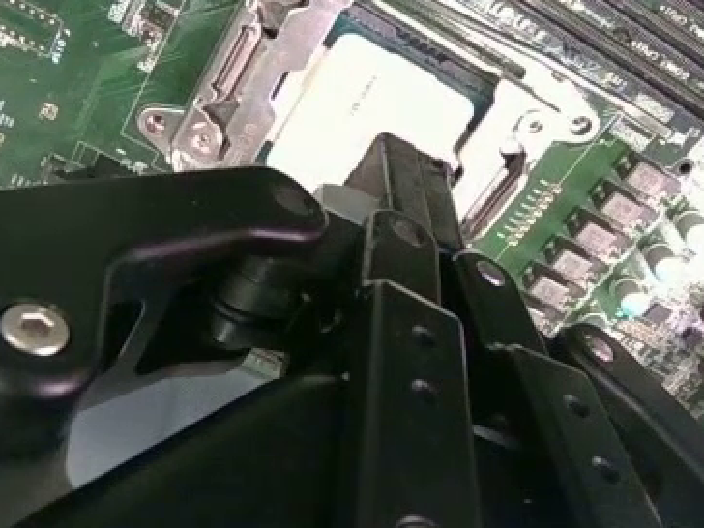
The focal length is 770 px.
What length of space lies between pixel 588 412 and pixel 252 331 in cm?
4.6

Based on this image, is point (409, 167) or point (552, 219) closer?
point (409, 167)

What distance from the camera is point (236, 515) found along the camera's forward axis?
68 mm

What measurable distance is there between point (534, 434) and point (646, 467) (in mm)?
25

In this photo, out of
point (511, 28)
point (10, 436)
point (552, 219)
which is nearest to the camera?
point (10, 436)

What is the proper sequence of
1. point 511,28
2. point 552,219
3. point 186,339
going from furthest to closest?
point 552,219
point 511,28
point 186,339

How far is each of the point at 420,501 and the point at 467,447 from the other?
0.037ft

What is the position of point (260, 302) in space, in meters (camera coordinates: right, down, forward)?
(-0.013, 0.005, 0.108)

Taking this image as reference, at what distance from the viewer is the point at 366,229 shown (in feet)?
0.392

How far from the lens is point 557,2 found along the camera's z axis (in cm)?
18.0

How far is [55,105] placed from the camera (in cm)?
19.8

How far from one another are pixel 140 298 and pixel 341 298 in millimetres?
31

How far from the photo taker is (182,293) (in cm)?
10.8

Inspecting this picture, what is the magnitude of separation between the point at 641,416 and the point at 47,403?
0.259ft

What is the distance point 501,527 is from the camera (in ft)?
0.267

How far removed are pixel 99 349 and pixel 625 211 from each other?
0.546ft

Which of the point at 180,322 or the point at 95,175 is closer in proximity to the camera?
the point at 180,322

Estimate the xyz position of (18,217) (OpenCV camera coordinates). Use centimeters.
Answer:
(-3.6, -0.5, 8.1)

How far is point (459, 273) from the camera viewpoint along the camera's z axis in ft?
0.406

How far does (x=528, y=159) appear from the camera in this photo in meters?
0.199

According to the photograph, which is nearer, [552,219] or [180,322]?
[180,322]

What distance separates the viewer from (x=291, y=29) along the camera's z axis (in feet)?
0.585

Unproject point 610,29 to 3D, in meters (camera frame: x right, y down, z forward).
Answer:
(0.063, -0.057, 0.183)
